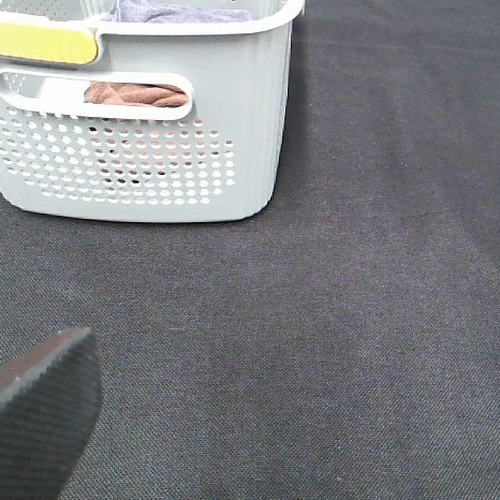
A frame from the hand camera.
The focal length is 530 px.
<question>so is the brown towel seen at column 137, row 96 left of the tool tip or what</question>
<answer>Yes</answer>
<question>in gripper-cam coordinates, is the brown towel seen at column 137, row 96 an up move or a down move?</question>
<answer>up</answer>
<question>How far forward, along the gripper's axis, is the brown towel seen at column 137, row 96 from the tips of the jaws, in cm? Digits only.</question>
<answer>30.8</answer>
